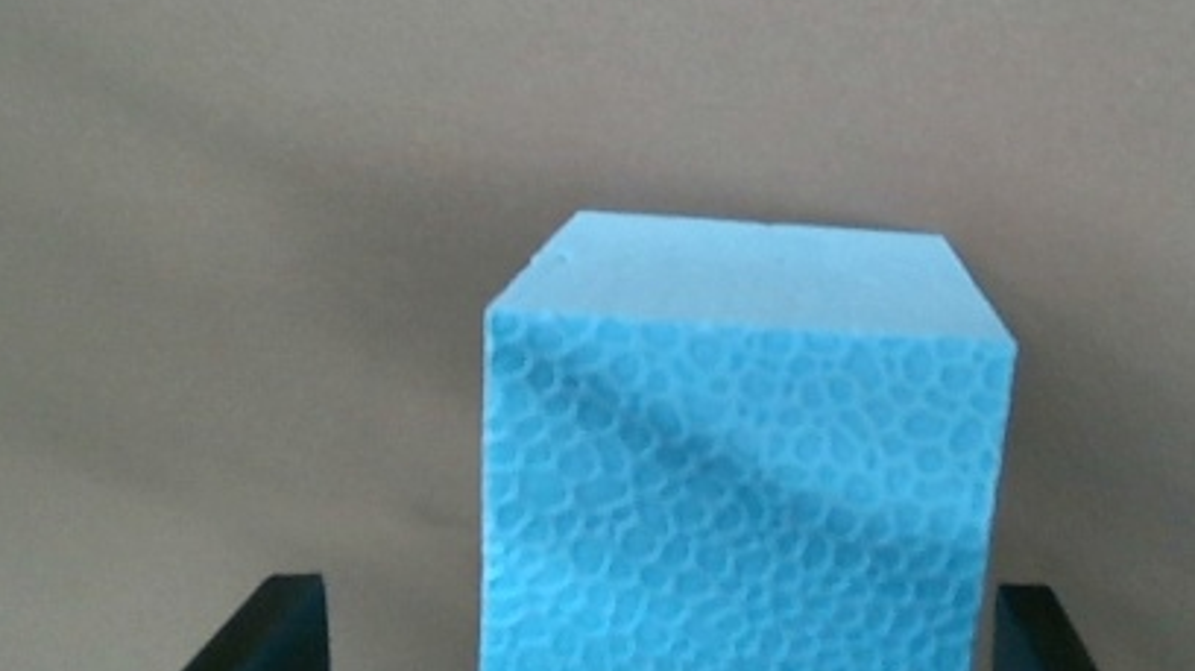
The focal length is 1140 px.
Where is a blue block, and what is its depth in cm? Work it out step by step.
Pixel: (748, 420)
Edges: (484, 488), (989, 530)
Size in the image = √((989 - 484)² + (530 - 488)²) = 507 px
Physical size ≈ 5.8 cm
Depth = focal length × physical size / size in the image = 1140 × 5.8 / 507 = 13.0 cm
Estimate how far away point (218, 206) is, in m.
0.187
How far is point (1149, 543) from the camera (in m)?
0.191
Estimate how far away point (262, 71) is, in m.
0.184
